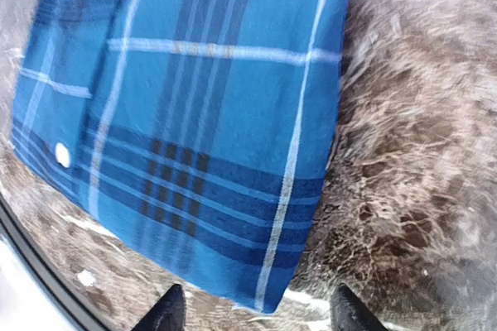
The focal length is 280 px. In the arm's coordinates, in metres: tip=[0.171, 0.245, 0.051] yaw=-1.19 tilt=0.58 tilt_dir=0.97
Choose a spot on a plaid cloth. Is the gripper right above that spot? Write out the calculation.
Plaid cloth: pixel (176, 104)
Spot straight below the gripper: (269, 285)
Gap right in the picture ≈ -0.044 m
Gap up in the picture ≈ 0.076 m
Picture right, in the arm's axes = (cos(yaw), sin(yaw)) = (cos(-1.19), sin(-1.19)) = (0.372, -0.928)
Picture up, in the arm's axes = (-sin(yaw), cos(yaw)) = (0.928, 0.372)
Move = gap right × picture right + gap up × picture up = -0.044 × (0.372, -0.928) + 0.076 × (0.928, 0.372) = (0.054, 0.069) m
Target = tip + move = (0.171, 0.245) + (0.054, 0.069) = (0.225, 0.314) m
Length of the move = √(0.054² + 0.069²) = 0.088 m
Lined up (within 0.02 m)? 0.088 ≥ 0.02, so no
